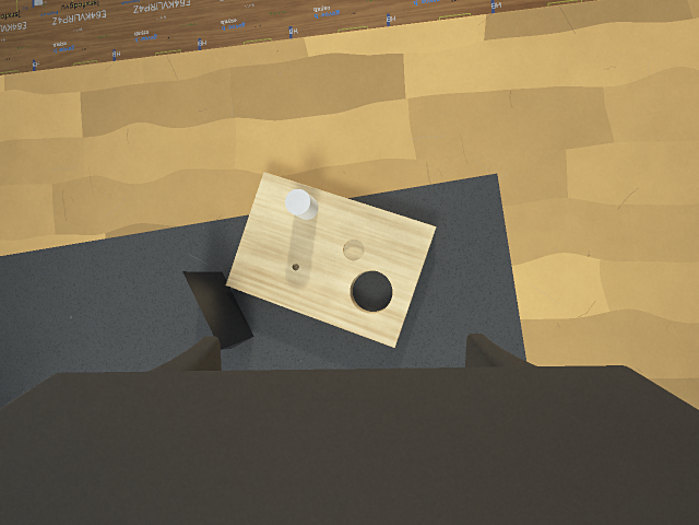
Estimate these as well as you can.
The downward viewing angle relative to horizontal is 81 degrees.
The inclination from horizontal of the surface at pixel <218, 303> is 90 degrees.
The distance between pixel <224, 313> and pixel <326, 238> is 0.11 m.
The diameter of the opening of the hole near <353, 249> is 0.02 m.
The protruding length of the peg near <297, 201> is 0.03 m.
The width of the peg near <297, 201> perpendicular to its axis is 0.02 m.
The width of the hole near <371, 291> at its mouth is 0.04 m.
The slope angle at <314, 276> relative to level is 0 degrees.
